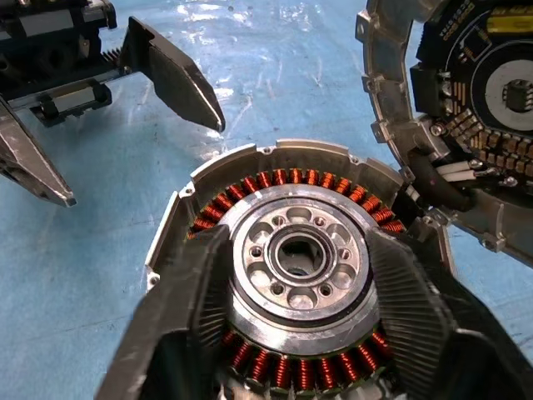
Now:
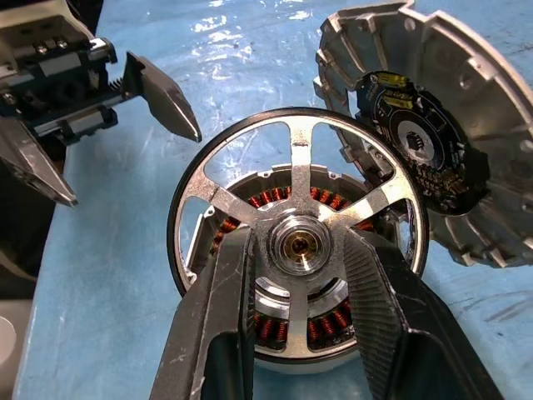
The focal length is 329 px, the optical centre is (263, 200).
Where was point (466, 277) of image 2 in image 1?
[513, 302]
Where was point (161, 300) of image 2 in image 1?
[107, 304]
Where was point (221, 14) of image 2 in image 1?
out of view
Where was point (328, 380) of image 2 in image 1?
out of view
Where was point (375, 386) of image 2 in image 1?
on the gripper
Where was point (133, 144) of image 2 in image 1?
hidden
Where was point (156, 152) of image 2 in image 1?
[121, 114]
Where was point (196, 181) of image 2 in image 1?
moved
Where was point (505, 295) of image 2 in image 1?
out of view
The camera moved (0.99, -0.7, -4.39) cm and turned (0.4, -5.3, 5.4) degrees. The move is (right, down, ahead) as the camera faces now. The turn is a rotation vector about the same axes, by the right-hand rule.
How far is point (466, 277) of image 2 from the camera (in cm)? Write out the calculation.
Match in image 1: (513, 302)
Lens distortion: small
Corrected for the turn = (513, 302) rotated by (-0.4, 5.3, -5.4) degrees = (575, 285)
Parallax in x = 575 - 466 = 109 px
Pixels from centre = 575 - 263 = 312 px
Depth = (focal length · move right - pixels from centre · move ahead) / parallax = (329 · 0.99 - 312 · (-4.39)) / 109 = (325.71 - (-1369.68)) / 109 = 1695.39 / 109 = 15.6 cm
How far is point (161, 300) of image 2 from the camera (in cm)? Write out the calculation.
Match in image 1: (107, 304)
Lens distortion: small
Corrected for the turn = (107, 304) rotated by (-0.4, 5.3, -5.4) degrees = (152, 315)
Parallax in y = 315 - 300 = 15 px
Pixels from centre = 315 - 200 = 115 px
Depth = (focal length · move down - pixels from centre · move ahead) / parallax = (329 · (-0.7) - 115 · (-4.39)) / 15 = (-230.3 - (-504.85)) / 15 = 274.55 / 15 = 18.3 cm
